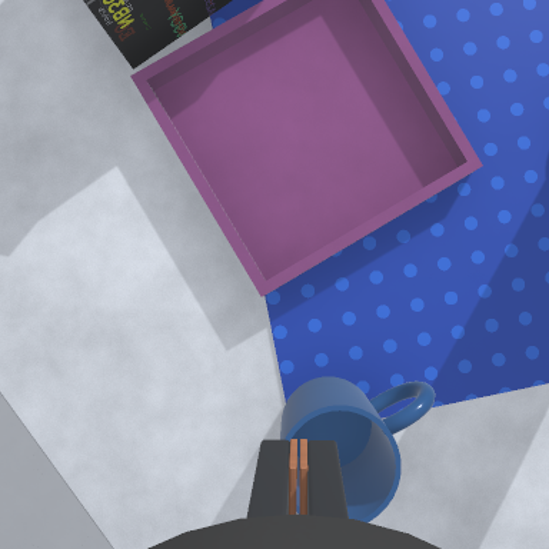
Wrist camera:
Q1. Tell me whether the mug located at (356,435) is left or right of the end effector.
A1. right

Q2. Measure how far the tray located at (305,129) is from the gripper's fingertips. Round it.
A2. approximately 26 centimetres

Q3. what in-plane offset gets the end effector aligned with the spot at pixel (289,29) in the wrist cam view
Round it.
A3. left: 1 centimetre, up: 22 centimetres

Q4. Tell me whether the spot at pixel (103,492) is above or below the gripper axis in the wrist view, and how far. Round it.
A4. down: 11 centimetres

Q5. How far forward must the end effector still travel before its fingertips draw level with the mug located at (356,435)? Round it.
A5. approximately 19 centimetres

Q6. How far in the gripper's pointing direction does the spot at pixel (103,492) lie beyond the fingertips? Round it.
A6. approximately 19 centimetres

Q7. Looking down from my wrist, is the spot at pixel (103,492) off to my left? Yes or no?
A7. yes

